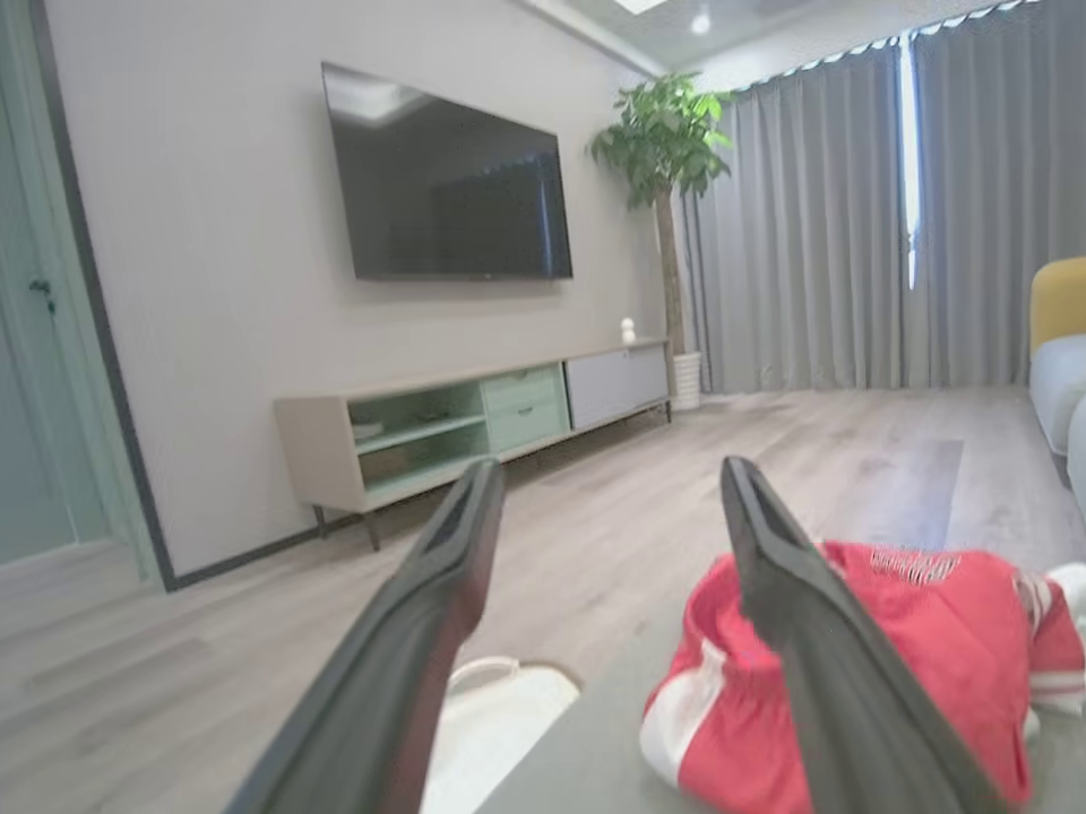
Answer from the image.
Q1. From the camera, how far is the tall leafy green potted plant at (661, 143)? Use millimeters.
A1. 3085 millimeters.

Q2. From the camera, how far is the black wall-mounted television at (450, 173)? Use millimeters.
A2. 2230 millimeters.

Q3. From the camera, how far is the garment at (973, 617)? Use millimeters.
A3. 292 millimeters.

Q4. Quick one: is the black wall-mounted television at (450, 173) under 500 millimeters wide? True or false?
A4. false

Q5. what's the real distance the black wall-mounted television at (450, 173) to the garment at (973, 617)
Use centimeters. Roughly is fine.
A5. It comes to 240 centimeters.

